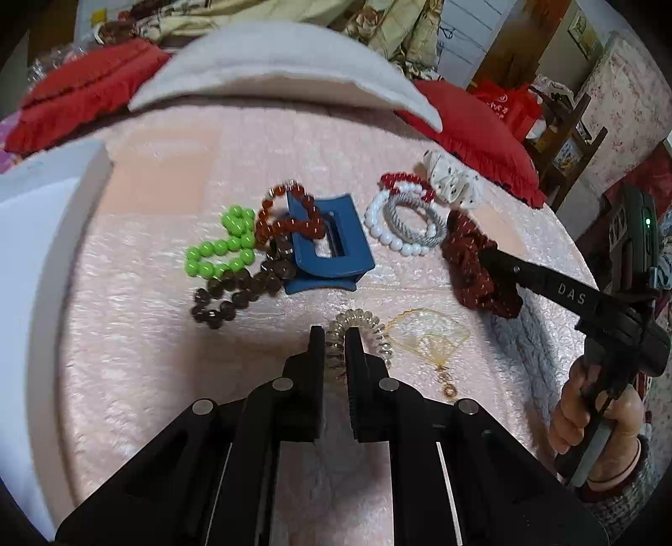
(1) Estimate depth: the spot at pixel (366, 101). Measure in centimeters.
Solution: About 29.4 centimetres
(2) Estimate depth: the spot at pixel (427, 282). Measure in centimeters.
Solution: About 19.2 centimetres
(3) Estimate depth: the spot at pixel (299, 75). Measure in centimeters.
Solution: About 23.8 centimetres
